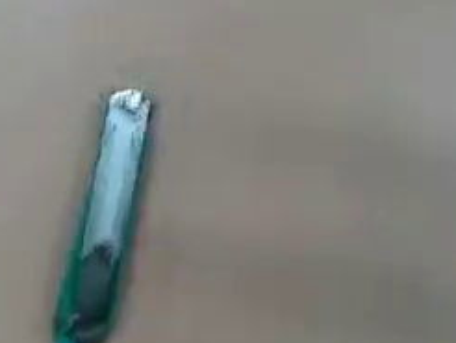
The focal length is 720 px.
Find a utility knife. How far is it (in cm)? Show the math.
Location: (101, 225)
Edge pixels: (76, 216), (133, 231)
Size in pixels = sqrt((133 - 76)**2 + (231 - 216)**2) = 59 px
Physical size ~ 3.6 cm
Distance = focal length * physical size / size in pixels = 720 * 3.6 / 59 = 43.9 cm
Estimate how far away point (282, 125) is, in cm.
43.3
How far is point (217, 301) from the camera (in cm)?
44.8
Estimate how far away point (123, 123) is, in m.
0.432
